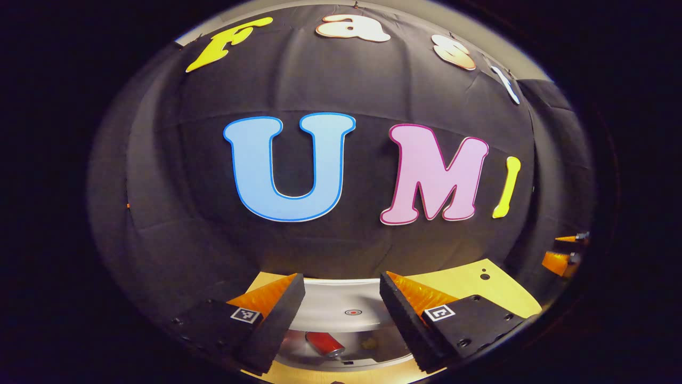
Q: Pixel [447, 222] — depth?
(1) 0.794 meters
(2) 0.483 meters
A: 2
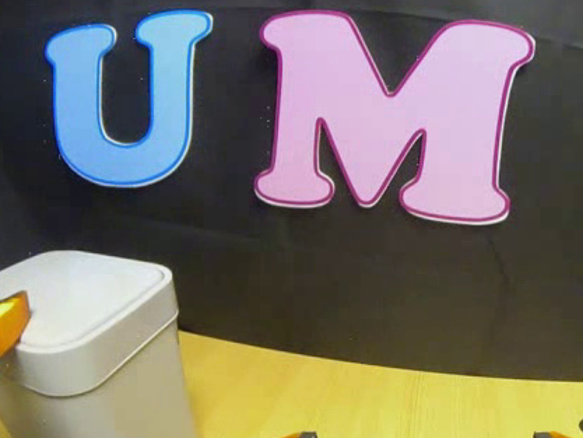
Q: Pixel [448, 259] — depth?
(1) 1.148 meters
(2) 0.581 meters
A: 2
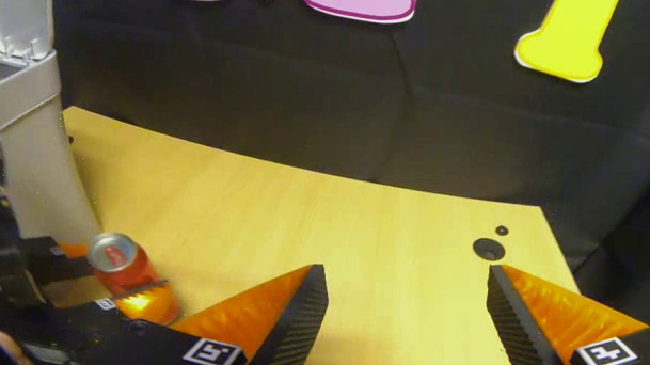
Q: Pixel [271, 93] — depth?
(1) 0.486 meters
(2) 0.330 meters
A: 1
